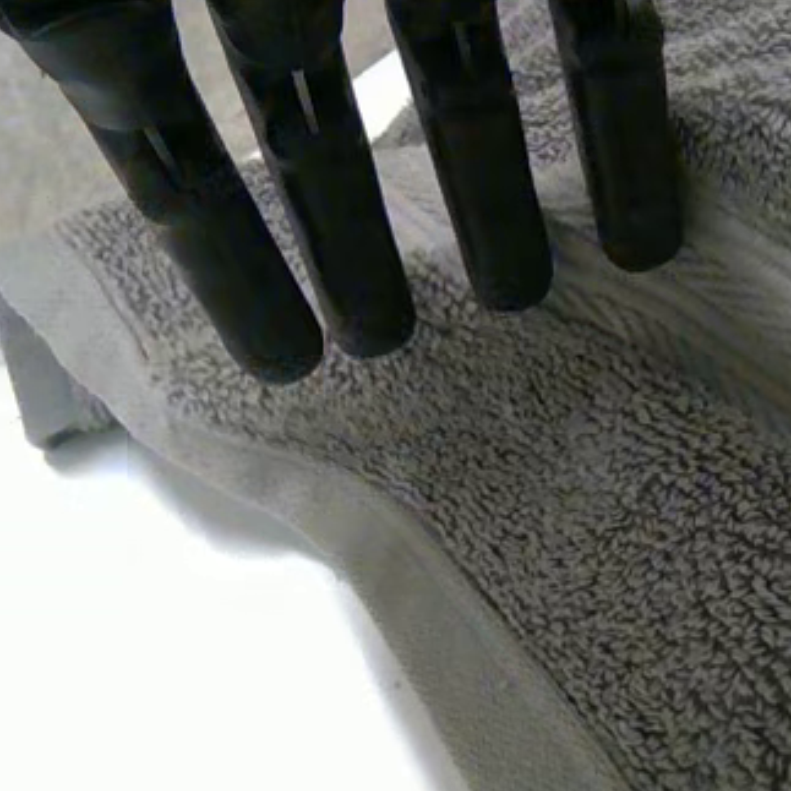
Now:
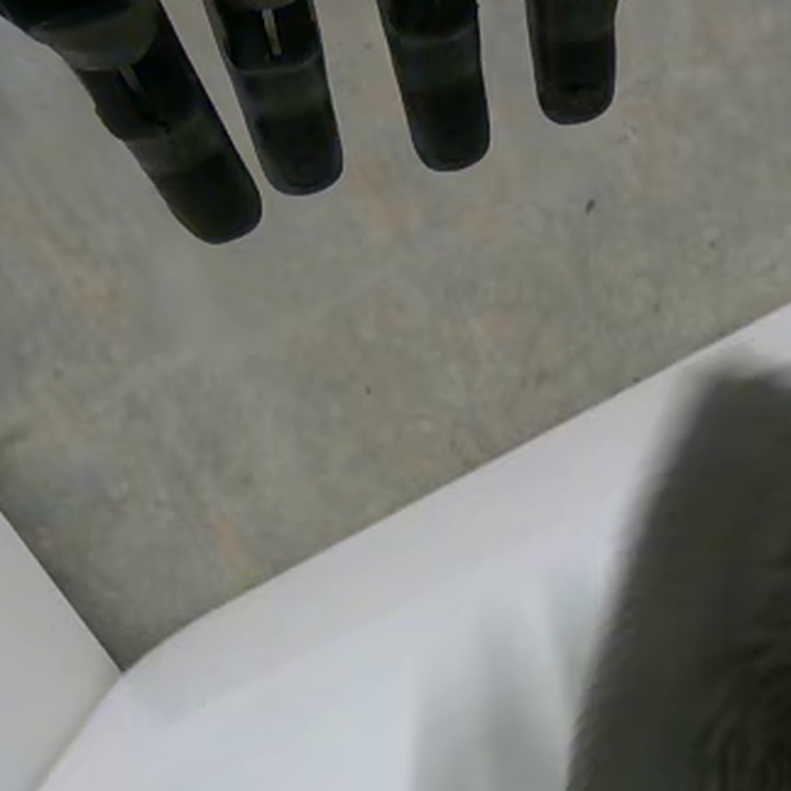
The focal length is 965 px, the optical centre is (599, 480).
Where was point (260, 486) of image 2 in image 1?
out of view
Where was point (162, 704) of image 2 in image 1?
out of view
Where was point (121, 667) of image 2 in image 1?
out of view
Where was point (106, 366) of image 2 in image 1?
out of view
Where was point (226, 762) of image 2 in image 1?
out of view
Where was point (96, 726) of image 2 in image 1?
out of view
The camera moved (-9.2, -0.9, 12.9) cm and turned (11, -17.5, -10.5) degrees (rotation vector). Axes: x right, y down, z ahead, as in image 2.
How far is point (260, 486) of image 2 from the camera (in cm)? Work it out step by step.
In image 1: out of view, so can't triangulate
Estimated depth ≈ 53.6 cm
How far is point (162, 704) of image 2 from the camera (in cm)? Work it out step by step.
In image 1: out of view, so can't triangulate
Estimated depth ≈ 43.8 cm
